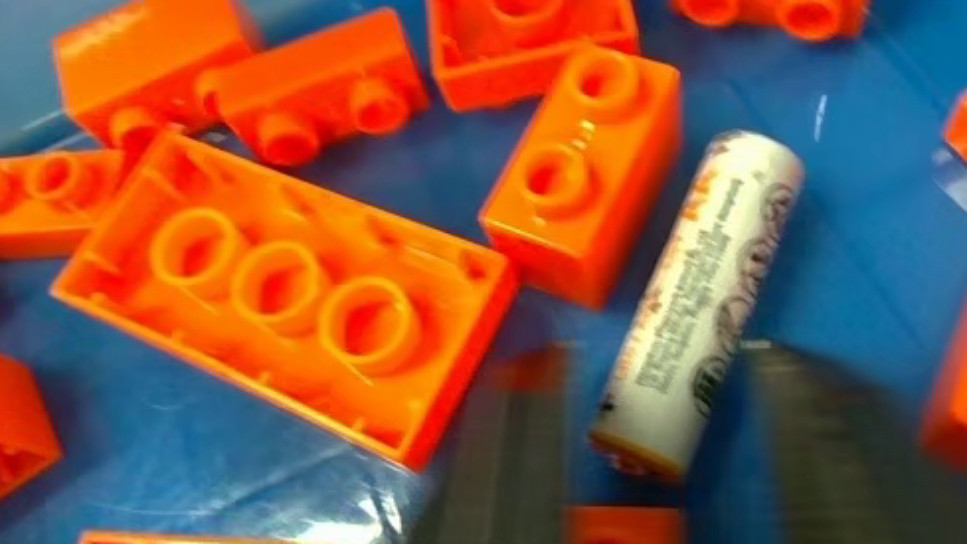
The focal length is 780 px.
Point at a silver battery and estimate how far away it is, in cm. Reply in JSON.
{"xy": [697, 307], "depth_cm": 10.6}
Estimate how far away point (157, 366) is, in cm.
12.7
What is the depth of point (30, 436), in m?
0.119
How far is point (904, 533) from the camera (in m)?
0.065
